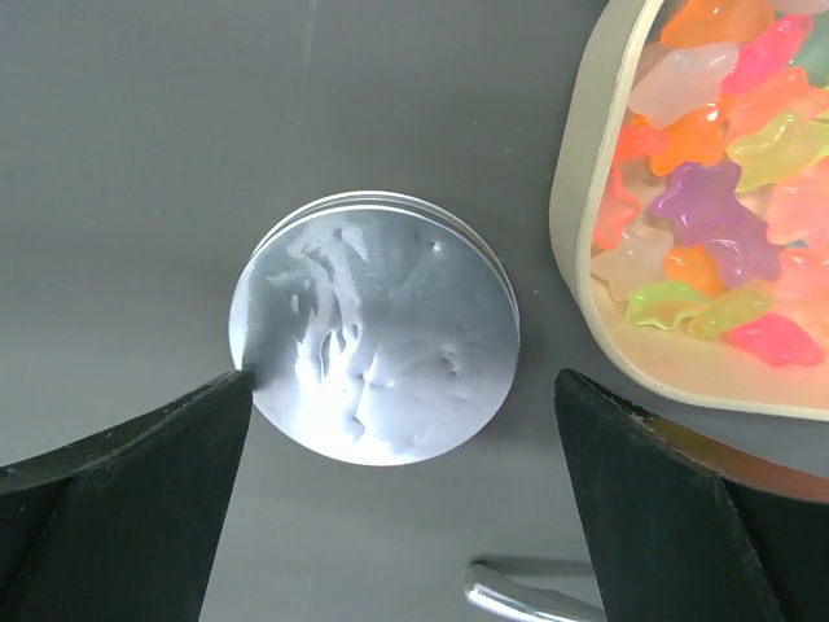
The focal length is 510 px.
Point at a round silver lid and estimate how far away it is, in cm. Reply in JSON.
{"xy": [376, 327], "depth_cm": 13.9}
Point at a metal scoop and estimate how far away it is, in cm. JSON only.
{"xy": [531, 599], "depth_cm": 18.8}
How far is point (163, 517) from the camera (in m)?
0.097
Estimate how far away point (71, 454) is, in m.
0.085
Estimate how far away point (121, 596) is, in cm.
8.3
